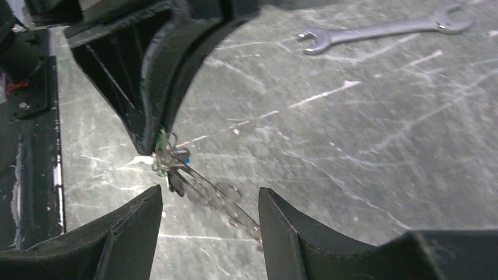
the silver wrench at 438,22 L/R:
right
fingertip plane to the silver wrench at 438,22:
12 inches
